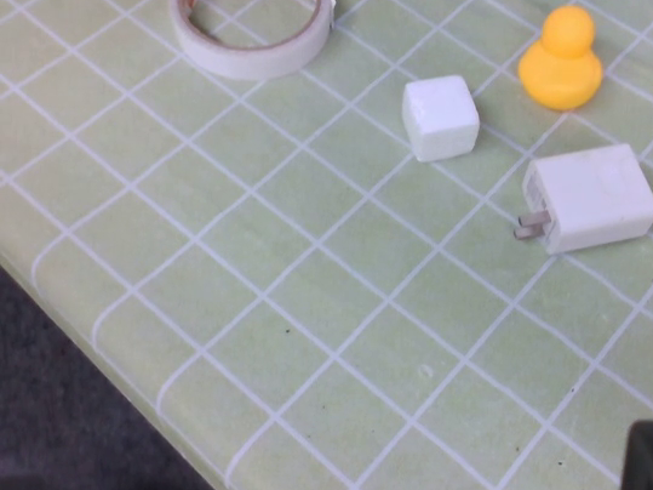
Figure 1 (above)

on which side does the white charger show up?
Right.
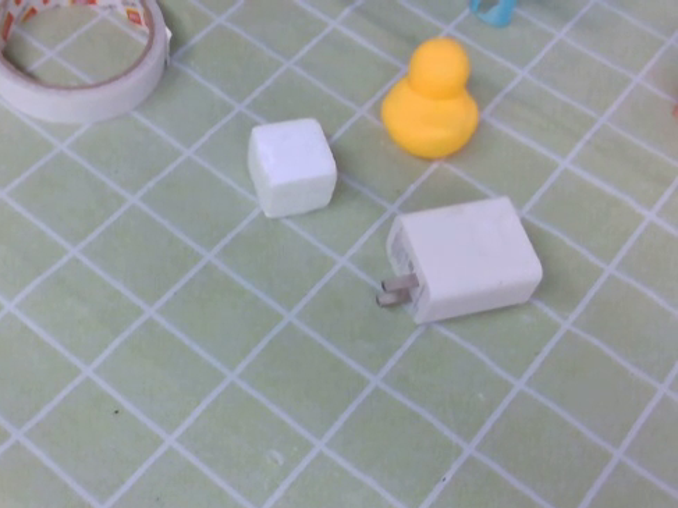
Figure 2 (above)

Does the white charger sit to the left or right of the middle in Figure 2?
Right.
